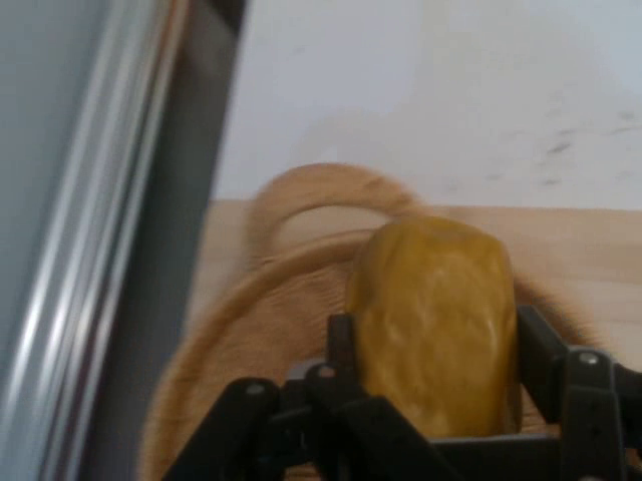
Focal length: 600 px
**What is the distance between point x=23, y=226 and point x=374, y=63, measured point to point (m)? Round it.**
Roughly 0.26 meters.

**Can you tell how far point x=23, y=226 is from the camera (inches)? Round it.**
Roughly 14 inches.

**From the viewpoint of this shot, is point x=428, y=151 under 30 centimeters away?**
No.

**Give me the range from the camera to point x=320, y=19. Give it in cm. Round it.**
Roughly 47 centimeters.

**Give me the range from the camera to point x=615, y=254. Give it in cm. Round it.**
Roughly 36 centimeters.

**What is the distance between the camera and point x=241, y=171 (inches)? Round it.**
Roughly 17 inches.

